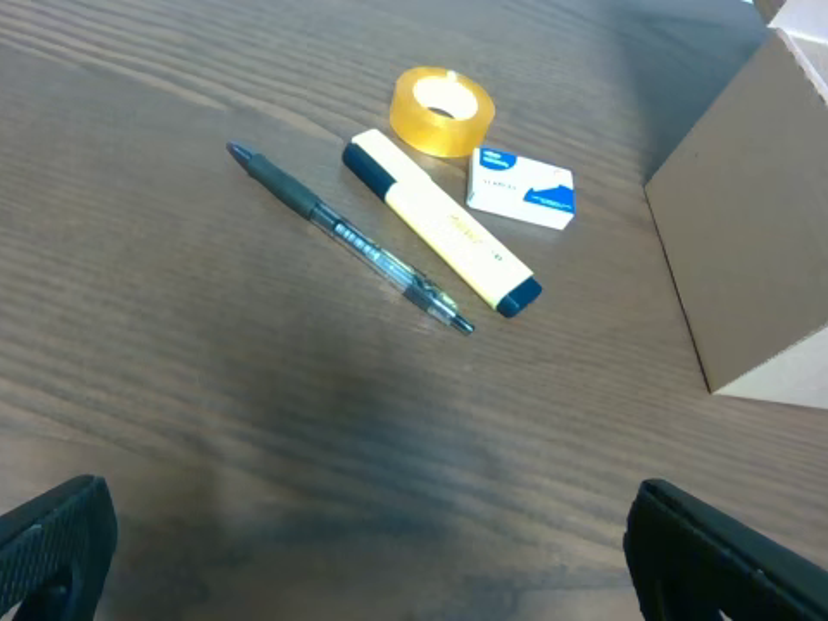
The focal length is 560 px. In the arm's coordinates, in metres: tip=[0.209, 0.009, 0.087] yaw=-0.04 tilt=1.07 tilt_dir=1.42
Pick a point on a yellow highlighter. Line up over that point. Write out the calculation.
Yellow highlighter: at (456, 235)
Going straight down, the gripper lands at: (296, 593)
Error right in the image: about 0.058 m
Error up in the image: about 0.147 m
Image right, in the arm's axes = (cos(yaw), sin(yaw)) = (cos(-0.04), sin(-0.04)) = (0.999, -0.040)
Image up, in the arm's axes = (-sin(yaw), cos(yaw)) = (0.040, 0.999)
Move = error right * image right + error up * image up = 0.058 * (0.999, -0.040) + 0.147 * (0.040, 0.999) = (0.064, 0.145) m
New position = tip + move = (0.209, 0.009) + (0.064, 0.145) = (0.273, 0.154) m
Length of the move = sqrt(0.064^2 + 0.145^2) = 0.158 m
Lined up already (within 0.02 m)? 0.158 >= 0.02, so no
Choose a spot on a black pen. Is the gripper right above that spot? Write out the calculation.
Black pen: at (295, 195)
Going straight down, the gripper lands at: (296, 593)
Error right in the image: about -0.015 m
Error up in the image: about 0.162 m
Image right, in the arm's axes = (cos(yaw), sin(yaw)) = (cos(-0.04), sin(-0.04)) = (0.999, -0.040)
Image up, in the arm's axes = (-sin(yaw), cos(yaw)) = (0.040, 0.999)
Move = error right * image right + error up * image up = -0.015 * (0.999, -0.040) + 0.162 * (0.040, 0.999) = (-0.009, 0.162) m
New position = tip + move = (0.209, 0.009) + (-0.009, 0.162) = (0.200, 0.171) m
Length of the move = sqrt((-0.009)^2 + 0.162^2) = 0.162 m
Lined up (within 0.02 m)? 0.162 >= 0.02, so no
